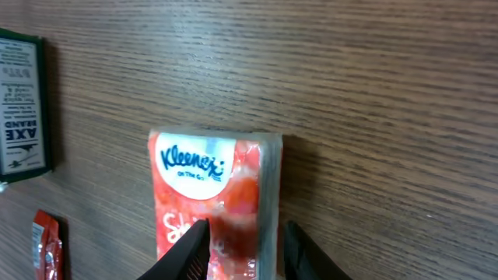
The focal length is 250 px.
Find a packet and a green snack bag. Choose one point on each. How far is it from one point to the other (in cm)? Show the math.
Packet: at (216, 166), depth: about 9.1 cm
Green snack bag: at (25, 144), depth: about 16.5 cm
Offset across the image: about 13.6 cm
Depth offset = 16.5 - 9.1 = 7.4 cm
Straight-line distance = sqrt(offset across the image^2 + depth offset^2) = sqrt(13.6^2 + 7.4^2) = 15.5 cm
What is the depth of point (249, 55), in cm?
11.2
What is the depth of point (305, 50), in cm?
10.3
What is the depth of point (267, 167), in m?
0.091
